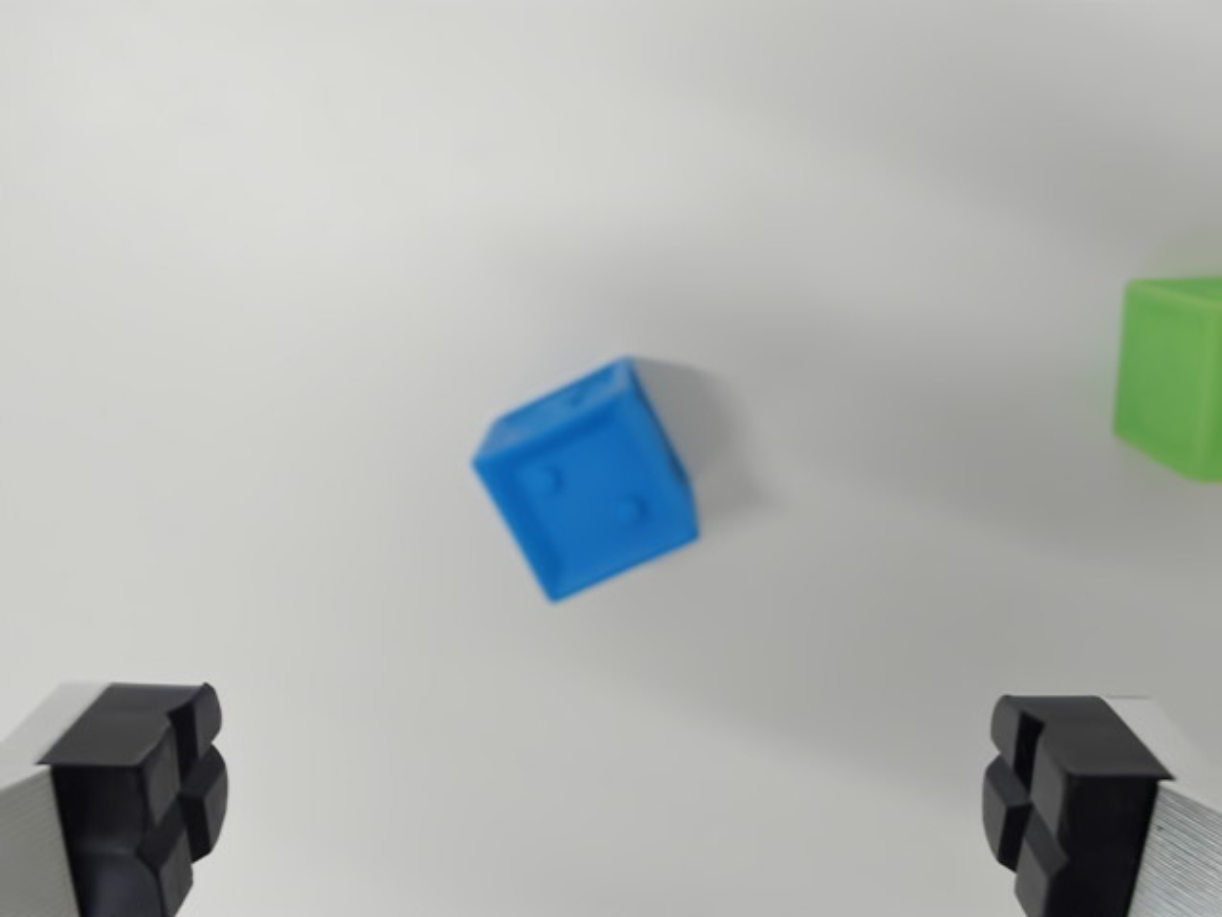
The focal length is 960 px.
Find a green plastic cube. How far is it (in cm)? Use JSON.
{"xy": [1169, 400], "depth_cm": 30.4}
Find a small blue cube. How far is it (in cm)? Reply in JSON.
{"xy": [583, 476], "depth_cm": 29.3}
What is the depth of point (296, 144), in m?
0.317
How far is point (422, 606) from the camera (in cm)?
36.1
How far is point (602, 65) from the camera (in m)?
0.310
